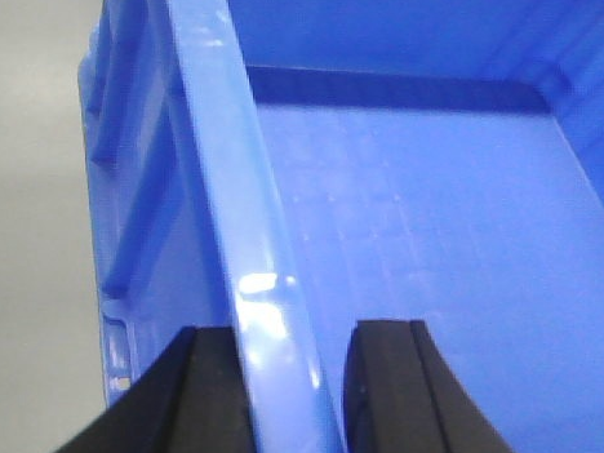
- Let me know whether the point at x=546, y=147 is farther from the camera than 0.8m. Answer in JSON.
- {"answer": false}
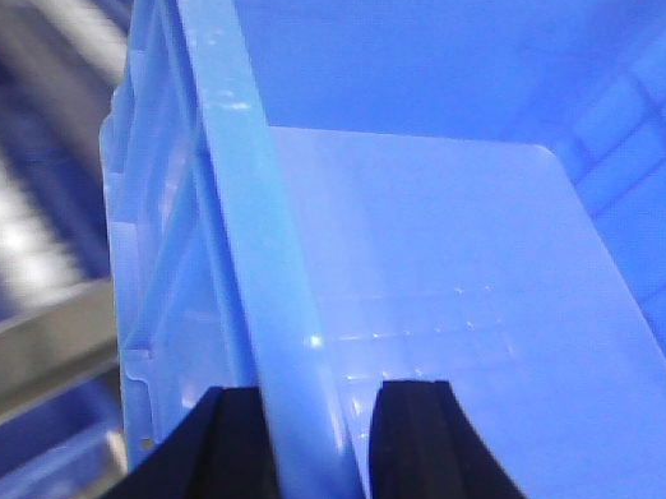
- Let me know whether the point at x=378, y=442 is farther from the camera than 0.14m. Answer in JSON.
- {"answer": false}
